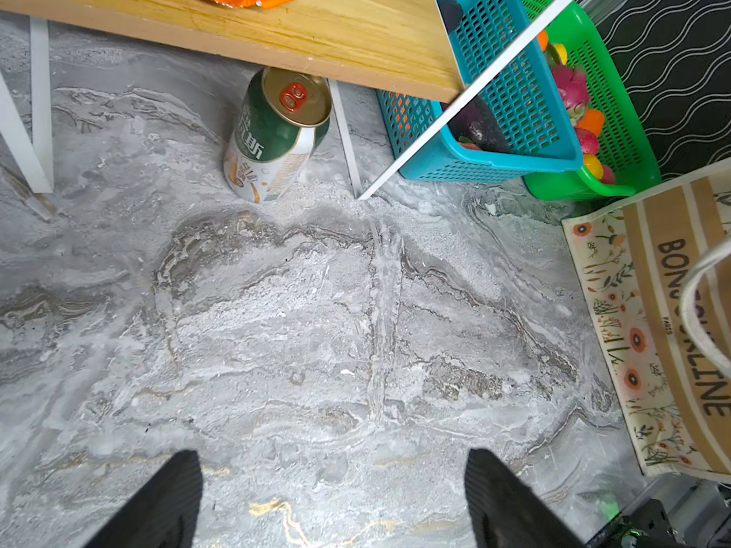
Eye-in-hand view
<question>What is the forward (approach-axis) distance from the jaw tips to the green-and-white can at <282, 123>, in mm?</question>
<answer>206mm</answer>
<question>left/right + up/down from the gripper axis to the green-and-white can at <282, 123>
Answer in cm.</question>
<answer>Left: 3.4cm; up: 5.8cm</answer>
